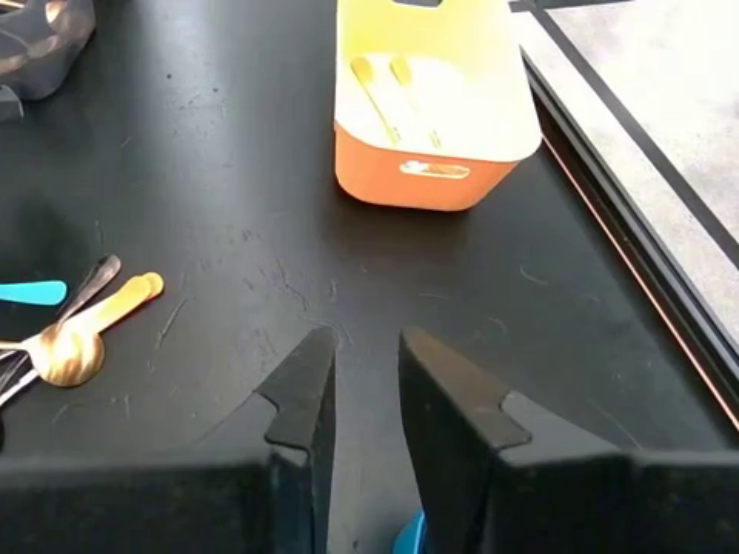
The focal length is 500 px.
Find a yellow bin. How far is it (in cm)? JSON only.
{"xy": [434, 113], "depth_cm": 46.2}
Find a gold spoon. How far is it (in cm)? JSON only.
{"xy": [65, 348], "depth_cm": 31.1}
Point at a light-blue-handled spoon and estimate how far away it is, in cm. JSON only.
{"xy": [42, 293], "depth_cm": 34.1}
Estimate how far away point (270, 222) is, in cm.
39.4
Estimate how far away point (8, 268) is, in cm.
35.0
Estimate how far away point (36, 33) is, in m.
0.390
